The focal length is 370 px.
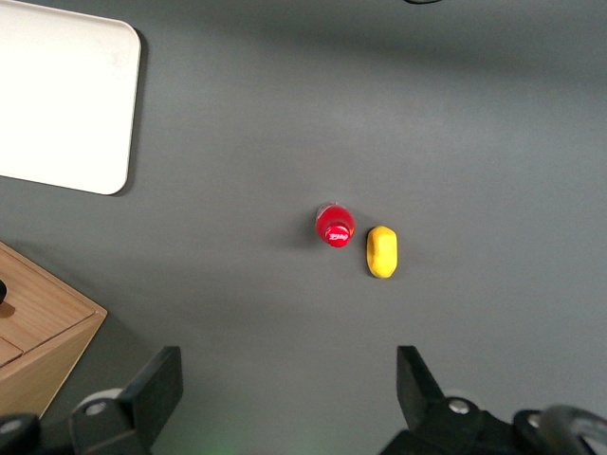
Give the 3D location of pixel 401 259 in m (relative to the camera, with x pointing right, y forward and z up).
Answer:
(0.153, 0.599, -0.052)

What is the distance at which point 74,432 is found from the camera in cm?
8.8

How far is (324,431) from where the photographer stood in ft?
2.113

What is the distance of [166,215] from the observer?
59.7 centimetres

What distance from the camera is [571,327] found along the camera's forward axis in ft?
2.003

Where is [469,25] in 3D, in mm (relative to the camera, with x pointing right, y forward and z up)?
(246, 550, 308)

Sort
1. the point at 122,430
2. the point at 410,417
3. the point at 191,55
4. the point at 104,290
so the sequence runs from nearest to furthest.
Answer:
the point at 122,430
the point at 410,417
the point at 191,55
the point at 104,290

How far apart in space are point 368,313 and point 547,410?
51.5cm

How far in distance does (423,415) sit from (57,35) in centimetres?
71.4

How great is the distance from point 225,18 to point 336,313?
49.9 centimetres

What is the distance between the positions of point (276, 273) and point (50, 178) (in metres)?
0.400

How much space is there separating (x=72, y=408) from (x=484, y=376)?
0.729 meters

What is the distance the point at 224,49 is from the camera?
0.561 meters

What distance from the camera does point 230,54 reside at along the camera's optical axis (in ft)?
1.842

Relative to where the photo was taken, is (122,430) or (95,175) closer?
(122,430)

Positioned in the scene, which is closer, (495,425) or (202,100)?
(495,425)

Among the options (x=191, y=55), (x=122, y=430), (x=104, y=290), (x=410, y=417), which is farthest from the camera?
(x=104, y=290)

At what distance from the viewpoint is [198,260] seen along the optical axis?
23.86 inches

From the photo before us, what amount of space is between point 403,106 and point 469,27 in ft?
0.501

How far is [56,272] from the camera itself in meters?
0.614

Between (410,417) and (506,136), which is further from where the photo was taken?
(506,136)

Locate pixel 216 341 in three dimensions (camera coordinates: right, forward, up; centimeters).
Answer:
(-15.6, 62.5, -19.5)

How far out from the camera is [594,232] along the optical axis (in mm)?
588
